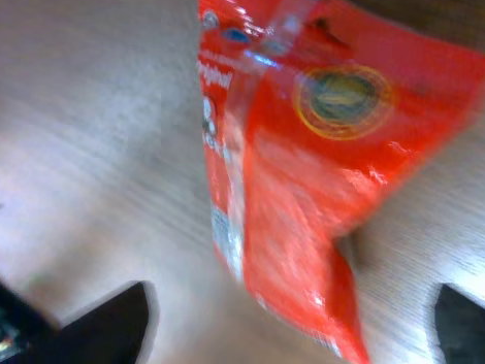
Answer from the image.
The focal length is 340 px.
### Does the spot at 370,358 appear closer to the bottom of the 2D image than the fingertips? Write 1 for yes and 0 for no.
1

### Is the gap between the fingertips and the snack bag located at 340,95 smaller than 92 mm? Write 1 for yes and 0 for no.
1

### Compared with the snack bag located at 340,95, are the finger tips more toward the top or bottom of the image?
bottom

